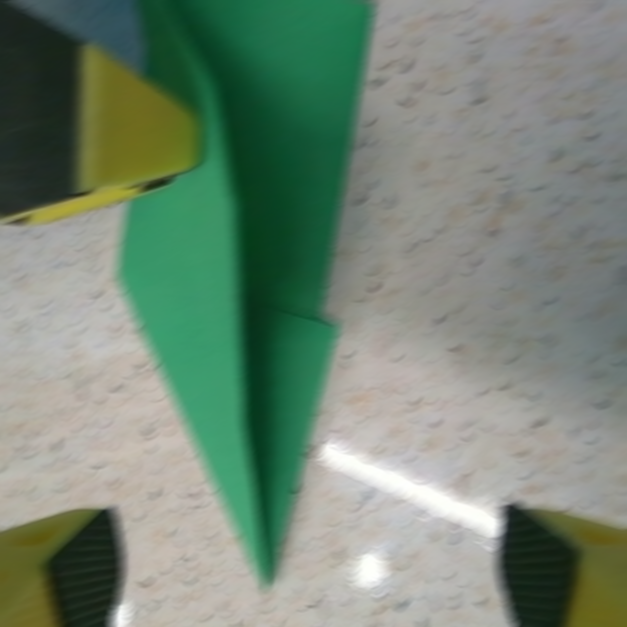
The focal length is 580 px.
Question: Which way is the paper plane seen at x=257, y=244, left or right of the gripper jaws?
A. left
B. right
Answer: A.

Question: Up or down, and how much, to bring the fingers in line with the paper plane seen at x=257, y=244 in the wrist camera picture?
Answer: 0.011m up

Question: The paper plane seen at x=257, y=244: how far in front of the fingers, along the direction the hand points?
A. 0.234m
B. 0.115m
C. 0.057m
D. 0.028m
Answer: B.

